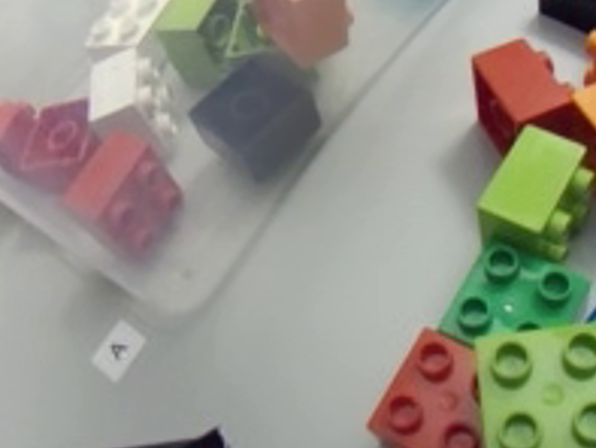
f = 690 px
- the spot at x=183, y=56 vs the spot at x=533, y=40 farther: The spot at x=533, y=40
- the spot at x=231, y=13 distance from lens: 6.6 inches
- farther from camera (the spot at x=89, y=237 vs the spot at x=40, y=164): The spot at x=89, y=237
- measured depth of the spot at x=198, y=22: 6.3 inches
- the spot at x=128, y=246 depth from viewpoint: 7.1 inches
